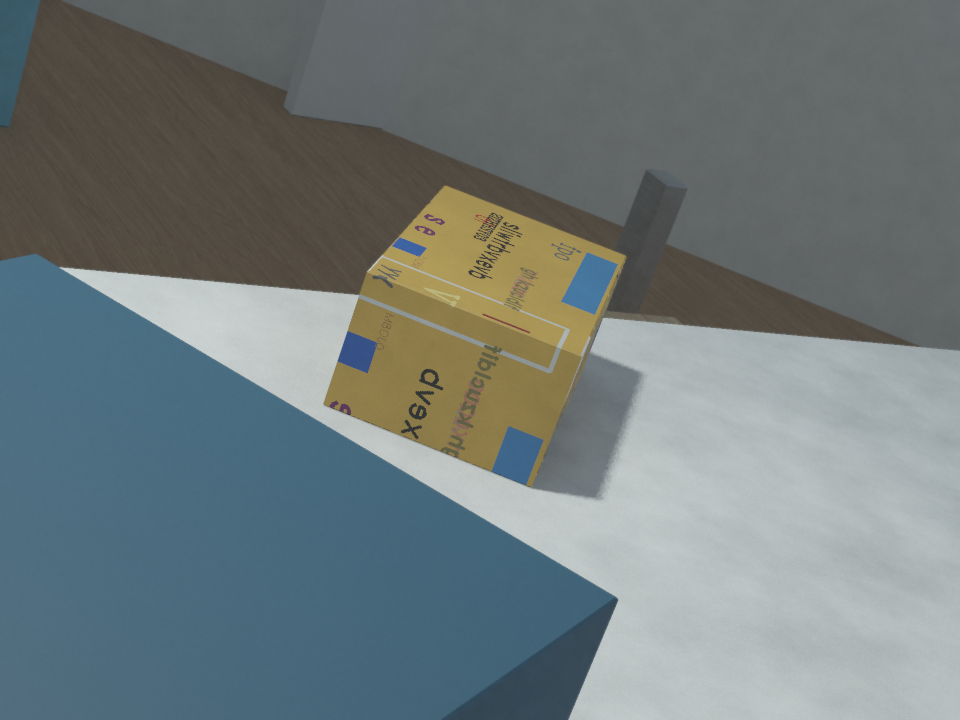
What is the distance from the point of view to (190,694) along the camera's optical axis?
40.3 centimetres

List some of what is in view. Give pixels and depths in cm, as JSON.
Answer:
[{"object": "box", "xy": [475, 333], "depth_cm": 76.8}]

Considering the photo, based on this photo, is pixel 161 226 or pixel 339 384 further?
pixel 161 226

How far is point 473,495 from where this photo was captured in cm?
76.2

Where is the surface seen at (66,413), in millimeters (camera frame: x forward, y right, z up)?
(498, -110, -14)

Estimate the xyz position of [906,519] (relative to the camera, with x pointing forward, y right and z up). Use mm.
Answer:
(890, 204, -76)

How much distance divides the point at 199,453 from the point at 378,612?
76mm

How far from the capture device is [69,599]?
420 mm

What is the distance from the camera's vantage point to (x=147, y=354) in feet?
1.79

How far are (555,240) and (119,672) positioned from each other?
51.2 cm

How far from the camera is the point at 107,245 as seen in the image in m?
2.88

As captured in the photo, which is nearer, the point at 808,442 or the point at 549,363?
the point at 549,363

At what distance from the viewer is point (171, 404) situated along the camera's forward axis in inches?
20.58

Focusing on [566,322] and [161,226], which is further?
[161,226]

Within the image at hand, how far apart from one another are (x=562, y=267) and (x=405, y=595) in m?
0.40

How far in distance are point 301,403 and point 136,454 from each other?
0.30 m

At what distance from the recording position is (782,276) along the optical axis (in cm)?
380.8

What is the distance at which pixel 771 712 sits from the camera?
683mm
